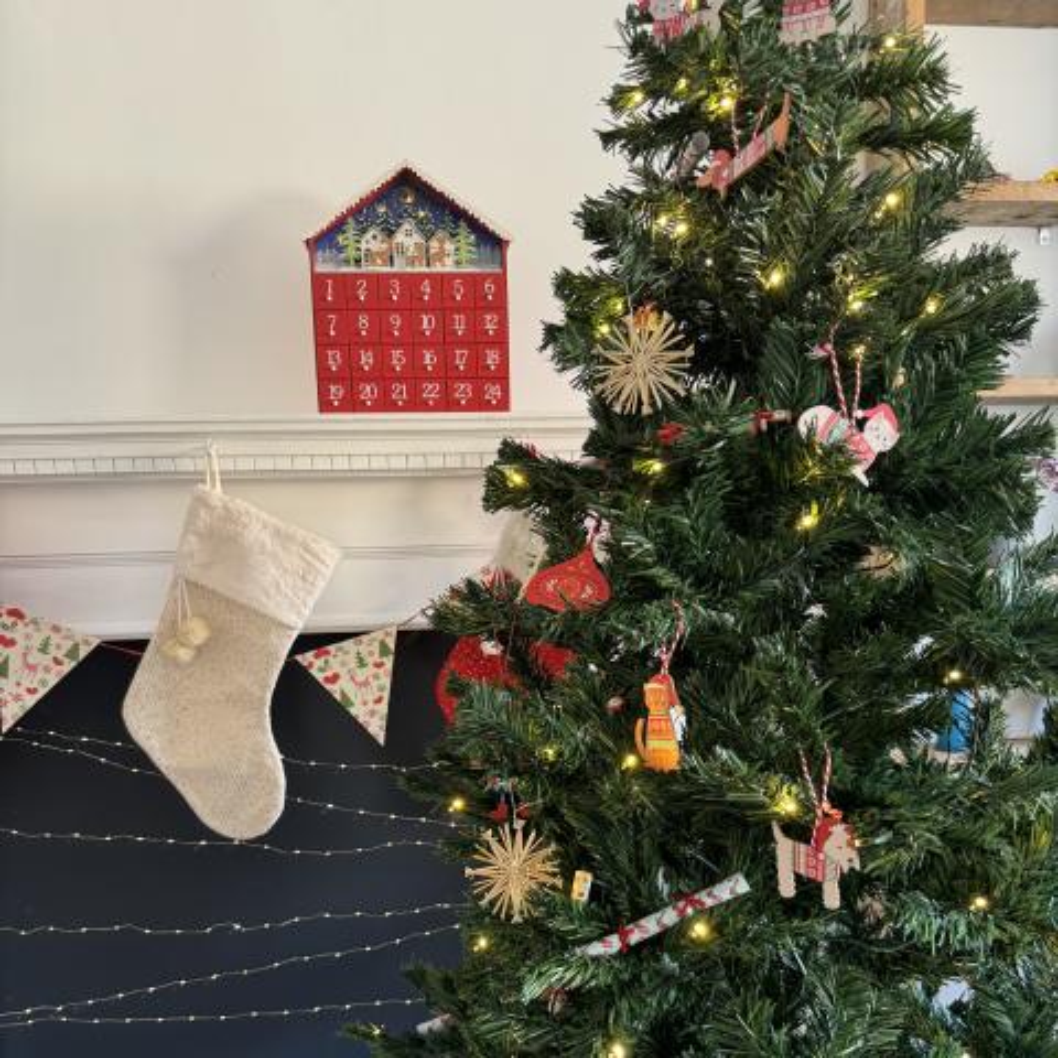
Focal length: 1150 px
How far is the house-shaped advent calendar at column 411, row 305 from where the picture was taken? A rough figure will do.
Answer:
I'd estimate 160 centimetres.
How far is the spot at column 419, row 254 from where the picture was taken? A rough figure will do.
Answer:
I'd estimate 159 centimetres.
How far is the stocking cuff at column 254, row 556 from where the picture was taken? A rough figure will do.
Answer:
I'd estimate 153 centimetres.
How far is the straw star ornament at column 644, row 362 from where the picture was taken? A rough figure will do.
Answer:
I'd estimate 115 centimetres.
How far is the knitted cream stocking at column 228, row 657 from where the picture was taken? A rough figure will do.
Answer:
I'd estimate 157 centimetres.
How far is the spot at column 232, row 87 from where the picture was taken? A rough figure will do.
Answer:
I'd estimate 159 centimetres.
